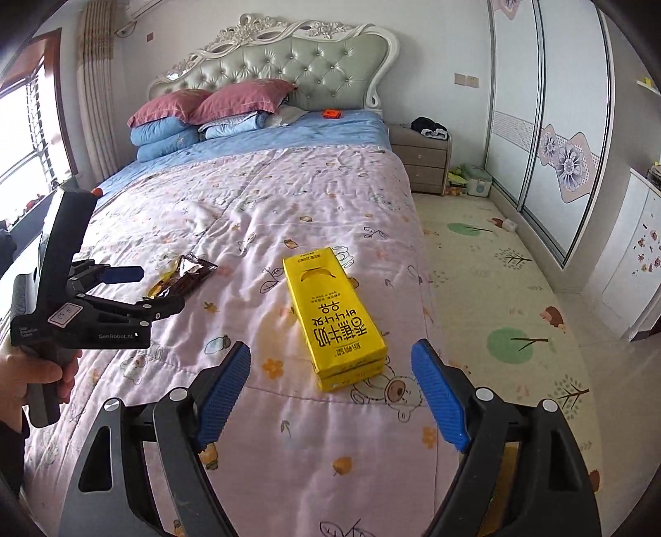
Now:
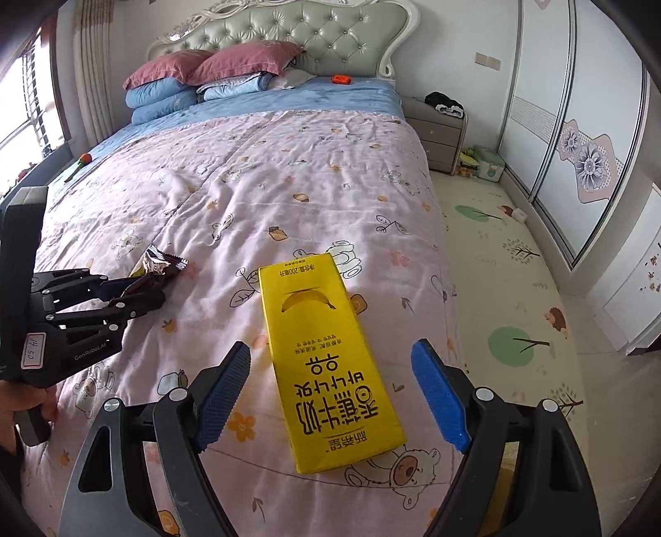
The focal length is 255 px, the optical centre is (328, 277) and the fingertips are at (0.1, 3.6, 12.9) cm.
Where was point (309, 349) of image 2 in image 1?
[320, 299]
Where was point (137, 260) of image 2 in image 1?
[176, 268]
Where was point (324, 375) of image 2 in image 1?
[330, 313]
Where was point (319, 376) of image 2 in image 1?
[328, 314]
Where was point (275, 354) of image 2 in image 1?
[299, 304]
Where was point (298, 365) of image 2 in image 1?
[314, 308]
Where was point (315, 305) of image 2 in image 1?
[323, 276]
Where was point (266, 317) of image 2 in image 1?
[291, 287]
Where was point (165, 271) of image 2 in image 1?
[198, 271]
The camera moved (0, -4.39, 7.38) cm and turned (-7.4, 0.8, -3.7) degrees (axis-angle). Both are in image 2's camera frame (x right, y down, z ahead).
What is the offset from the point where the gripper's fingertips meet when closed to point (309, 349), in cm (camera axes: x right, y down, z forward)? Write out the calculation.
Same point in image 1: (320, 299)
Lens distortion: small
Corrected for the turn = (320, 299) rotated by (7.4, -0.8, 3.7) degrees = (316, 265)
Shift in y = 265 − 349 = -84 px
Pixels from centre = 265 − 277 = -12 px
Depth = (focal length × move down − pixels from centre × move ahead) / shift = (255 × (-4.39) − (-12) × 7.38) / (-84) = (-1119.45 − (-88.56)) / (-84) = -1030.89 / (-84) = 12.3 cm
Right of the camera ≈ -1.0 cm
Down from the camera ≈ 3.6 cm
Offset = (right, down, depth) − fingertips = (-1.0, 3.6, 12.3) − (0.1, 3.6, 12.9) = (-1.1, 0.0, -0.6) cm
Between the fingers? yes
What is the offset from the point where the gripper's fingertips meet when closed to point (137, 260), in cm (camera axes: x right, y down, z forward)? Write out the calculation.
Same point in image 1: (176, 268)
Lens distortion: too large to triangulate
Depth ≈ 21.8 cm
Right of the camera ≈ -20.7 cm
Down from the camera ≈ -1.9 cm
Offset = (right, down, depth) − fingertips = (-20.7, -1.9, 21.8) − (0.1, 3.6, 12.9) = (-20.8, -5.5, 8.9) cm
Between the fingers? no
